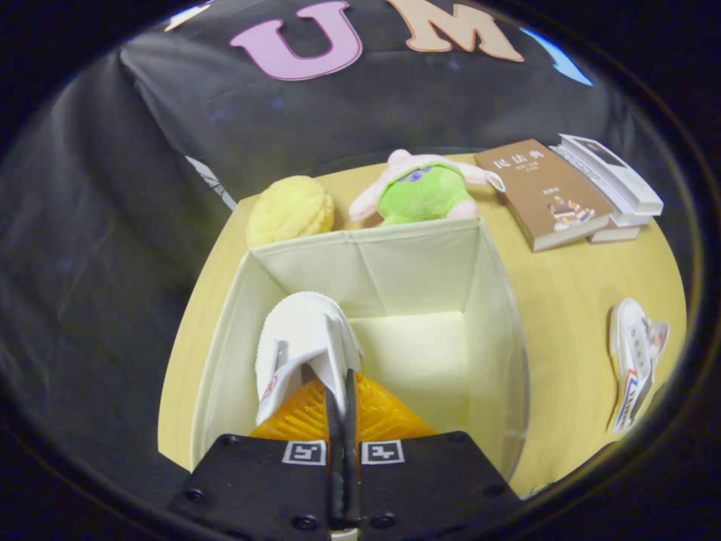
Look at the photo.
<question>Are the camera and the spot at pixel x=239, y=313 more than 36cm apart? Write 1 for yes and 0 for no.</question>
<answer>0</answer>
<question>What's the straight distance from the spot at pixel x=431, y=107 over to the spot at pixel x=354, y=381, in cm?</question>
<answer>The distance is about 68.7cm.</answer>
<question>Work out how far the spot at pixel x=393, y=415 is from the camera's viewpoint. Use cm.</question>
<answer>The camera is 8.8cm from the spot at pixel x=393, y=415.</answer>
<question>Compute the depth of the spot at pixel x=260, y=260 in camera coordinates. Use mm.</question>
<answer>210mm or so.</answer>
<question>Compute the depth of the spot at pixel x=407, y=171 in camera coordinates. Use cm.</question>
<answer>The camera is 31.1cm from the spot at pixel x=407, y=171.</answer>
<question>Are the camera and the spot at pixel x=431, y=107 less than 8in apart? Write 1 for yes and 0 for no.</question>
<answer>0</answer>
